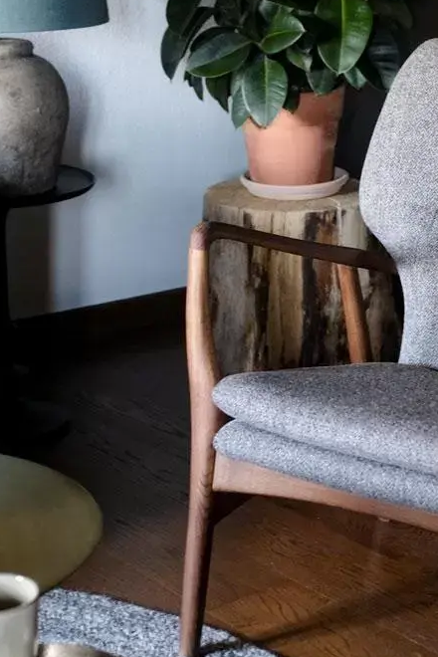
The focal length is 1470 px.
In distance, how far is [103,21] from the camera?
2.86 m

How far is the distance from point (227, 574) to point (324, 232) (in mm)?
823

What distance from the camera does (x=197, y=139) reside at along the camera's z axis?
3.88m

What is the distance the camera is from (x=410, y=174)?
240cm

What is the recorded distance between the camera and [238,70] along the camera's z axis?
3.07m

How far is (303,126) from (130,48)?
0.77 meters

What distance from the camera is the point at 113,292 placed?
3.81 metres

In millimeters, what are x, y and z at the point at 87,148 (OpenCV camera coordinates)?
(-327, -446, 3685)

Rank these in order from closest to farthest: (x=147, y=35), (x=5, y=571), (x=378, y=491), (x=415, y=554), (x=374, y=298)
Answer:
(x=5, y=571) → (x=378, y=491) → (x=415, y=554) → (x=374, y=298) → (x=147, y=35)

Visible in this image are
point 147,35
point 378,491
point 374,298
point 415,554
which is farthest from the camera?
point 147,35

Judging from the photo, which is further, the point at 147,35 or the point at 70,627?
the point at 147,35

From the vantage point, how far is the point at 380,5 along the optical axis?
10.5ft

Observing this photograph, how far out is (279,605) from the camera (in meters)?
2.35

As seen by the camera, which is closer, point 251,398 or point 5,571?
point 5,571

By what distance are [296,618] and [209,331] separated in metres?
0.50

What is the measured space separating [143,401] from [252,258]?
1.78ft

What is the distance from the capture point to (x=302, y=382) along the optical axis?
6.97ft

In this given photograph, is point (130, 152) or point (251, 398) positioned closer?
point (251, 398)

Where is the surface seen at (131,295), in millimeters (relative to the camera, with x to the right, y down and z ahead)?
(-226, -86, 3847)

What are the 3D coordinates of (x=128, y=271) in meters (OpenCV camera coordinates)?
(-0.23, -0.15, 3.83)

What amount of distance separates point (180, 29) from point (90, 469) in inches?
38.6

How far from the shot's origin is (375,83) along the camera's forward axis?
10.4ft

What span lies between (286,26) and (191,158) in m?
0.94
